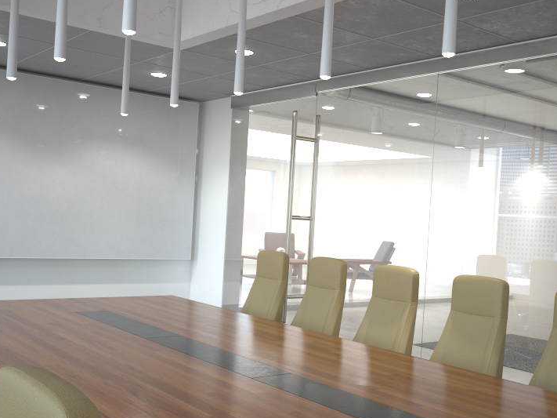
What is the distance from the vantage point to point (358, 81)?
27.2 ft

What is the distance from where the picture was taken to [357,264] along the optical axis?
8162 millimetres

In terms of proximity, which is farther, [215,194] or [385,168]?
[215,194]

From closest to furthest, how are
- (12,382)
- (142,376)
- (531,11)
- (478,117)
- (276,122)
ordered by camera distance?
(12,382), (142,376), (531,11), (478,117), (276,122)

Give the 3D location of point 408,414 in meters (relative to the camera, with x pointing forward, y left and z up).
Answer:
(3.00, -0.57, -0.90)

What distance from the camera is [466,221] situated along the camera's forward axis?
692cm

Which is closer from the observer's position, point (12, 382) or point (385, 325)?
point (12, 382)

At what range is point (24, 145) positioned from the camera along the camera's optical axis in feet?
31.3

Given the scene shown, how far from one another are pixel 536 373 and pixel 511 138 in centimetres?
300

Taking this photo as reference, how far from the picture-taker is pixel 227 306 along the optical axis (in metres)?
10.4

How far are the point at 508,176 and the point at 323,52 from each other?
2935 millimetres

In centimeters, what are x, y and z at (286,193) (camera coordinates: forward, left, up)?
(935, -11, 21)

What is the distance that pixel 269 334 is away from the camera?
4.90 metres

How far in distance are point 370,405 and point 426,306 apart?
170 inches

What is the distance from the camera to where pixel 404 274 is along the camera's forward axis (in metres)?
5.18

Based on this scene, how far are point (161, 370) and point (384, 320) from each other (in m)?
2.16

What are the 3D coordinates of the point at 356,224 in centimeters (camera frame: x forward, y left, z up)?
(821, -93, -19)

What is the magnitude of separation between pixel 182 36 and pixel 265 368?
14.8ft

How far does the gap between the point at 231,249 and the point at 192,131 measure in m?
2.06

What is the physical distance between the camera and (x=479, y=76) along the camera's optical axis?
271 inches

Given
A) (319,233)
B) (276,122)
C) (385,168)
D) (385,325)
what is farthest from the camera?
(276,122)

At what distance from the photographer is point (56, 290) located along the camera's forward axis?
33.0 feet

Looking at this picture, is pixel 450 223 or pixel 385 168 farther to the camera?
pixel 385 168
